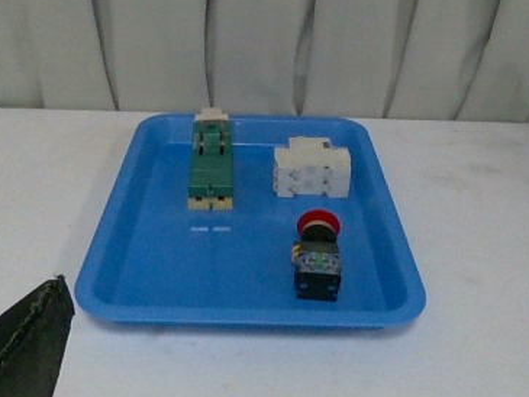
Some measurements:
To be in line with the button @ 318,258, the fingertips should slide 2 inches right.
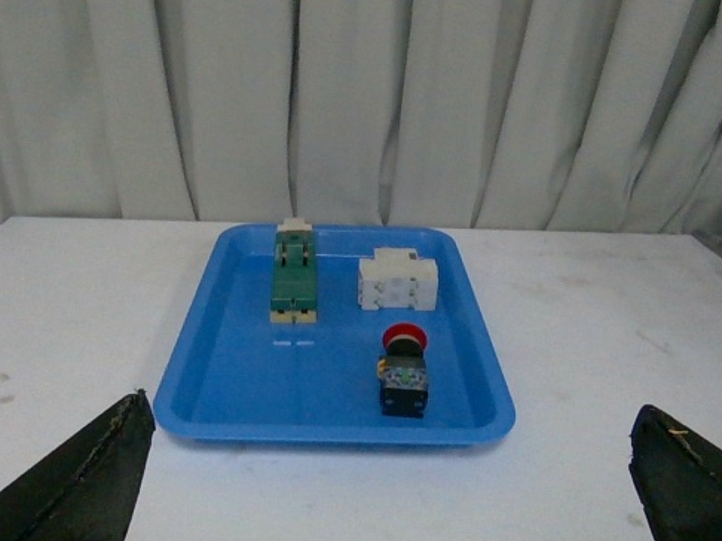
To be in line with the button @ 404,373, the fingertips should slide 2 inches right.
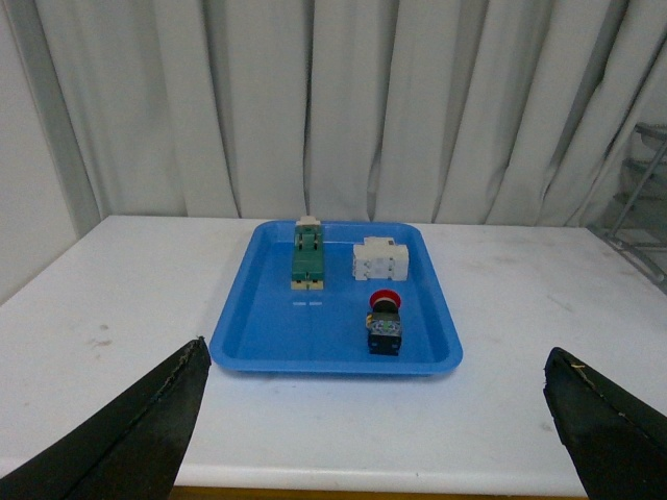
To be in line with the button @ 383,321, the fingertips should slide 2 inches right.
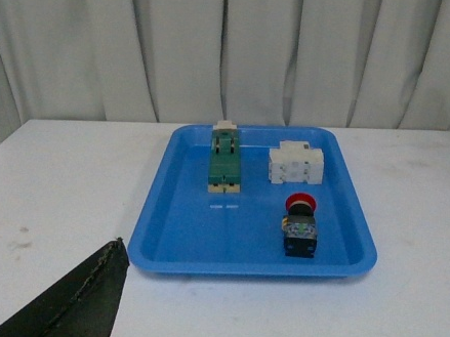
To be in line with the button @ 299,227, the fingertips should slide 2 inches right.
